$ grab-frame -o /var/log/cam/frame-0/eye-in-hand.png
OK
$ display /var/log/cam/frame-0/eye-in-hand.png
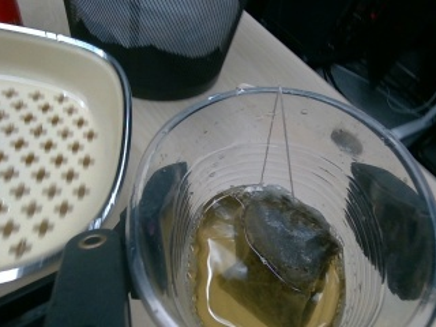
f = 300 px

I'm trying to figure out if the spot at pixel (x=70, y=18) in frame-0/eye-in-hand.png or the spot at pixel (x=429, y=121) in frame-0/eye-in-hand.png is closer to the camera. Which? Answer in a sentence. Comparing the spot at pixel (x=70, y=18) in frame-0/eye-in-hand.png and the spot at pixel (x=429, y=121) in frame-0/eye-in-hand.png, the smaller distance from the camera belongs to the spot at pixel (x=70, y=18) in frame-0/eye-in-hand.png.
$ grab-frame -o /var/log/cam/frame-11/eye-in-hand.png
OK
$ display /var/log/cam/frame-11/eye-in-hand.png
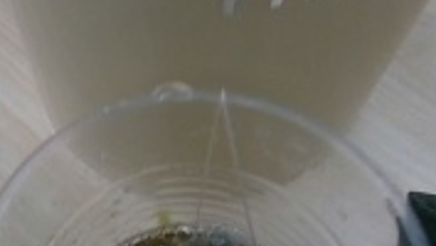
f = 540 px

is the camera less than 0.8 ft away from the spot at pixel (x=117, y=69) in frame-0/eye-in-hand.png Yes.
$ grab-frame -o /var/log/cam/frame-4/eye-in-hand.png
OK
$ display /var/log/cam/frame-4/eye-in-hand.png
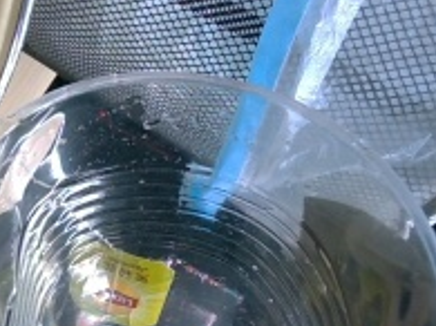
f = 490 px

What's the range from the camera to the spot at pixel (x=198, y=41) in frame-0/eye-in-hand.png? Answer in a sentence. The z-distance from the camera to the spot at pixel (x=198, y=41) in frame-0/eye-in-hand.png is 1.0 ft.
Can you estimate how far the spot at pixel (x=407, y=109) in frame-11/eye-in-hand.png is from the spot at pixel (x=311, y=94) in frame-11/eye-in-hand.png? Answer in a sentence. As the crow flies, the spot at pixel (x=311, y=94) in frame-11/eye-in-hand.png to the spot at pixel (x=407, y=109) in frame-11/eye-in-hand.png is 0.3 ft.
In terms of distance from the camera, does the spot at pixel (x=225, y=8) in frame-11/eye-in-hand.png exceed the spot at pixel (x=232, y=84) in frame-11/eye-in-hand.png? No.
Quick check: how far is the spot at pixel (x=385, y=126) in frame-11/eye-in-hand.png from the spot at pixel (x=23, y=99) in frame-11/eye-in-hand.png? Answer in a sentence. The distance separating the spot at pixel (x=385, y=126) in frame-11/eye-in-hand.png and the spot at pixel (x=23, y=99) in frame-11/eye-in-hand.png is roughly 0.5 ft.
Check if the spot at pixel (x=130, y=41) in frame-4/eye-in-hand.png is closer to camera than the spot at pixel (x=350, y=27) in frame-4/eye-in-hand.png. No.
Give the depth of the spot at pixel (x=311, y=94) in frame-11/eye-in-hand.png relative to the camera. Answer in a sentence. The camera sees the spot at pixel (x=311, y=94) in frame-11/eye-in-hand.png at a depth of 0.5 ft.
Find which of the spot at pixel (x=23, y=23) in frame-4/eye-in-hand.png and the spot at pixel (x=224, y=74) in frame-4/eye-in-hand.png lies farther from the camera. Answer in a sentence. When the spot at pixel (x=23, y=23) in frame-4/eye-in-hand.png and the spot at pixel (x=224, y=74) in frame-4/eye-in-hand.png are compared by camera distance, the farther is the spot at pixel (x=224, y=74) in frame-4/eye-in-hand.png.
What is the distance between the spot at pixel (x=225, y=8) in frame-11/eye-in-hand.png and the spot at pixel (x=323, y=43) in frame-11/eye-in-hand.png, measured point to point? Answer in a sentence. Measured in 3D, the distance from the spot at pixel (x=225, y=8) in frame-11/eye-in-hand.png to the spot at pixel (x=323, y=43) in frame-11/eye-in-hand.png is 0.1 ft.
